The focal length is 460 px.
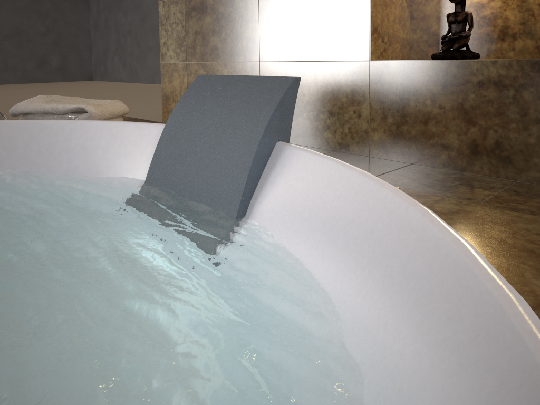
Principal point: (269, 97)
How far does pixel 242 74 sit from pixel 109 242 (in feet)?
4.99

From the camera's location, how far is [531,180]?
1309 mm

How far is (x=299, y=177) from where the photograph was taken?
75 cm

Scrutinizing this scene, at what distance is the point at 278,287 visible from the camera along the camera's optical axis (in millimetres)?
566

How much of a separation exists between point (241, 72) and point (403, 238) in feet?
5.76

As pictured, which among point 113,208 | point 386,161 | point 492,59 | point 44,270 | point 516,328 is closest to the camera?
point 516,328

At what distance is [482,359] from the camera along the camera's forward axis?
0.28 metres

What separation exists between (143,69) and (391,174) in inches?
258

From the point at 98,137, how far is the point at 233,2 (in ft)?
3.86

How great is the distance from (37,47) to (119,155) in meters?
8.04

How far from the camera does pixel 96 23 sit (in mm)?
8599

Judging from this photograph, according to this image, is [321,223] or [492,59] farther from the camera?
[492,59]

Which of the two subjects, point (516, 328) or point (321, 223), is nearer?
point (516, 328)

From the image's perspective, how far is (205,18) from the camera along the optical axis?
2.35 m

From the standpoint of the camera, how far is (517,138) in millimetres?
1327

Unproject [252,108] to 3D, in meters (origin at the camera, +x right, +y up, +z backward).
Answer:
(-0.03, -0.02, -0.91)

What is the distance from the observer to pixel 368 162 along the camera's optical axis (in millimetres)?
1601

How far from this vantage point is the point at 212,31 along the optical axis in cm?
232

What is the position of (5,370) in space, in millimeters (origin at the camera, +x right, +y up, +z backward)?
(-241, -249, -415)

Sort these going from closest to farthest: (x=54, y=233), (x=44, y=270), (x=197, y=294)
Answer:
(x=197, y=294)
(x=44, y=270)
(x=54, y=233)

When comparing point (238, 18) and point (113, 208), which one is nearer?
point (113, 208)

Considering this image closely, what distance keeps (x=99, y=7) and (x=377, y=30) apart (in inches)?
307

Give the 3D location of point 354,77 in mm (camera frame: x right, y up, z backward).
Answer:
(319, 75, -1719)
